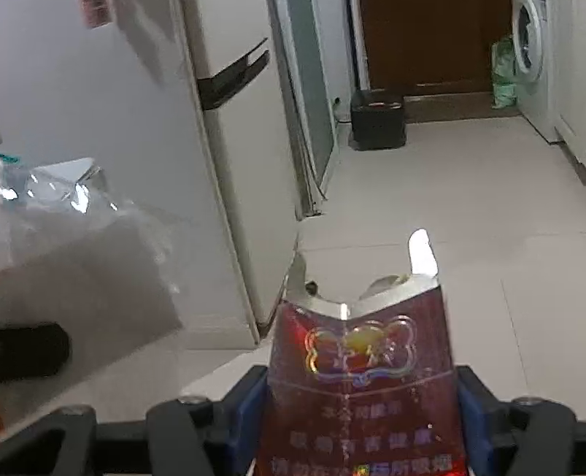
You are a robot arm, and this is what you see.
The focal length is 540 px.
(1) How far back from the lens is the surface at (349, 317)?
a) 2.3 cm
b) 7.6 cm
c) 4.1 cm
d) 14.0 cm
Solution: d
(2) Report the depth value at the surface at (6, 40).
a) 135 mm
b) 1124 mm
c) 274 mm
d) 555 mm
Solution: b
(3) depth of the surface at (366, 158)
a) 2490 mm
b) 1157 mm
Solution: a
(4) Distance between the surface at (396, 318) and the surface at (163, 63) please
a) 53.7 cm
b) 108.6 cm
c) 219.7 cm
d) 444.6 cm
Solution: b
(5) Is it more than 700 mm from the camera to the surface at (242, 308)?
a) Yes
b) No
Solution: a
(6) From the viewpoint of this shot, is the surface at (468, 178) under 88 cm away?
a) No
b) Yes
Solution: a
